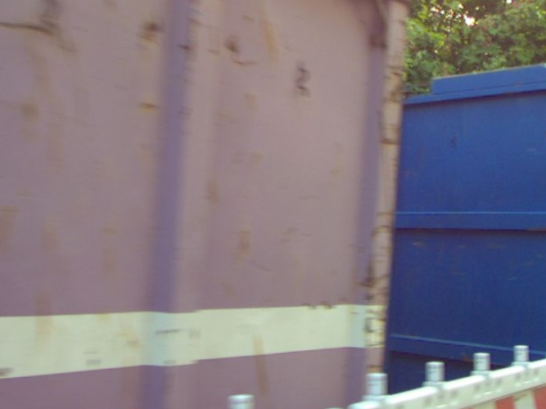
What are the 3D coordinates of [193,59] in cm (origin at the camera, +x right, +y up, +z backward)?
(-23, 40, -235)

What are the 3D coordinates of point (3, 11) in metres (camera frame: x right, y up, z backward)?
(-0.62, 0.43, -1.82)

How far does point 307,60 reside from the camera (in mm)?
2774

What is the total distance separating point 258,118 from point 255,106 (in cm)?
4

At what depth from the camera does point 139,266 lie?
2314 millimetres

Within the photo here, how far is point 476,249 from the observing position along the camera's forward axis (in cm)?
510

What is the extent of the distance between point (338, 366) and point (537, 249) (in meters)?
1.51

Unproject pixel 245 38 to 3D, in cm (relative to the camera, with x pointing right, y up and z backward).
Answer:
(-9, 49, -257)

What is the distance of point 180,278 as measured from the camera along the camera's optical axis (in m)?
2.36

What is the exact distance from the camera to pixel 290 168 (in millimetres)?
2741

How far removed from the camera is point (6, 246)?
6.21 ft

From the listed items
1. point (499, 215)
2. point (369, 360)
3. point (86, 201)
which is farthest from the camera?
point (369, 360)

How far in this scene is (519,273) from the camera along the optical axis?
4.92 m

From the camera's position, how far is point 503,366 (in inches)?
195

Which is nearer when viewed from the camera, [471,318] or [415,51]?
[415,51]

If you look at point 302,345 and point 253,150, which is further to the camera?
point 302,345

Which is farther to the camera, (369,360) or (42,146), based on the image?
(369,360)

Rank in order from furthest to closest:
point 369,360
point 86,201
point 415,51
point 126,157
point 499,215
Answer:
point 369,360 > point 499,215 > point 415,51 > point 126,157 > point 86,201

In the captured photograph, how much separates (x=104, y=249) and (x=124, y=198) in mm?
152

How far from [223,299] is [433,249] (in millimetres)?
2944

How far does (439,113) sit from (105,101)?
11.5ft

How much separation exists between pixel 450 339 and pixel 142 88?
11.1 ft

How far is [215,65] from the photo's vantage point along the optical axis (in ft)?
8.13
